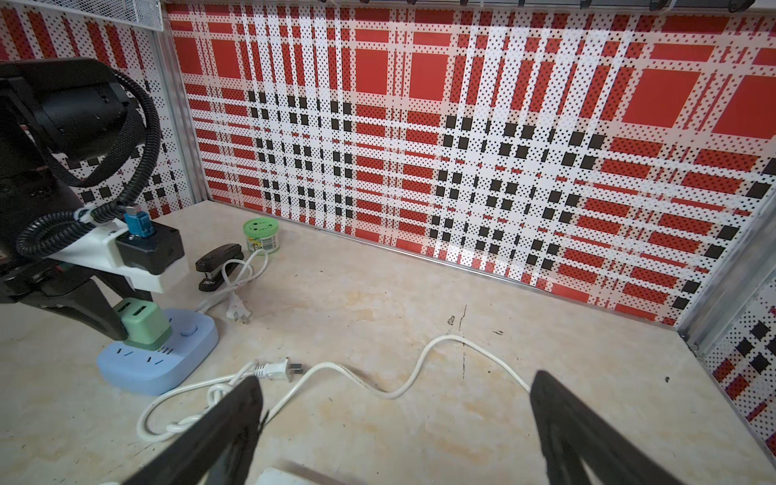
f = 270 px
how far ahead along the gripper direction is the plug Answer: 145 mm
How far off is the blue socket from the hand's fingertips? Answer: 364 mm
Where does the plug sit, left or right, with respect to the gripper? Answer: Left
